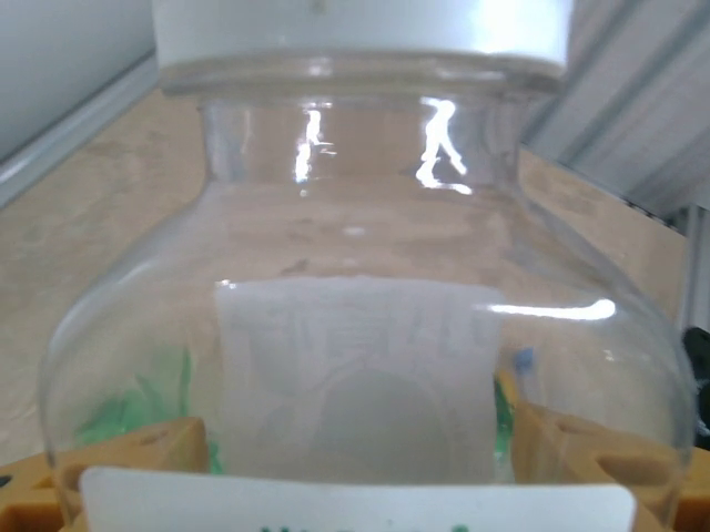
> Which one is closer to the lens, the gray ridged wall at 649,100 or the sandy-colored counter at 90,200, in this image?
Between the gray ridged wall at 649,100 and the sandy-colored counter at 90,200, the lens is nearest to the sandy-colored counter.
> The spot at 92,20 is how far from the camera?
From where the picture was taken, the spot at 92,20 is about 52.0 cm away.
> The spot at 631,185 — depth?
In camera coordinates, the spot at 631,185 has a depth of 64.8 cm.
